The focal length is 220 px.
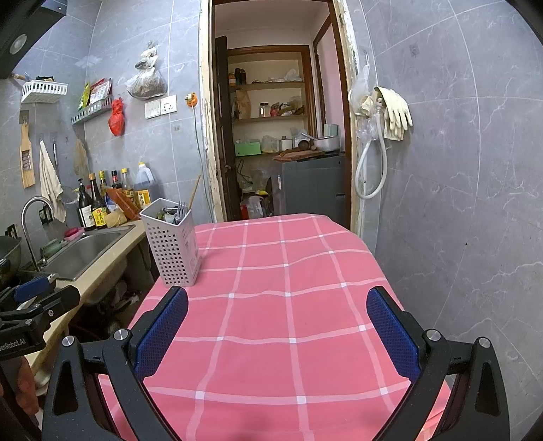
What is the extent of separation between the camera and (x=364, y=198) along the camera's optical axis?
37.38 inches

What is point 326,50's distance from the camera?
1.420 m

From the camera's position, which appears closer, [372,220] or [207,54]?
[207,54]

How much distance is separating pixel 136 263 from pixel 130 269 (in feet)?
0.192

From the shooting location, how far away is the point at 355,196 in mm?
1052

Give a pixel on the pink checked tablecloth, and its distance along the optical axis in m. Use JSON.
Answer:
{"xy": [284, 306], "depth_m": 0.336}

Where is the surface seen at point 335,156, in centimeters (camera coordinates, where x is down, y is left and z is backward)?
(-42.8, -42.1, -135.9)

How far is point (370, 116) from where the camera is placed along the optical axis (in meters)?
0.807

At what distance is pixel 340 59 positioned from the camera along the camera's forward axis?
87.7 cm

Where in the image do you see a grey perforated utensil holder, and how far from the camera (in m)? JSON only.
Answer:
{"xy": [172, 248], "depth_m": 0.384}

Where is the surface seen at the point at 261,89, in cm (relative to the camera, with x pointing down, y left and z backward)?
(-140.7, 11.6, -203.4)

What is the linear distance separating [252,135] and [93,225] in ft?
5.927

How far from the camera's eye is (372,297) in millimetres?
100

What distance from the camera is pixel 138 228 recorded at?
751 mm

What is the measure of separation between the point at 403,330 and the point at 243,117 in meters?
2.287

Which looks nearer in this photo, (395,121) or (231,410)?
(231,410)

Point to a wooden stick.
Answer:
[194,193]

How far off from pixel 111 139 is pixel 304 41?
2048 millimetres

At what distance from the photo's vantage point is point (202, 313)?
1.074 feet

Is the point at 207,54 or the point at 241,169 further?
the point at 241,169
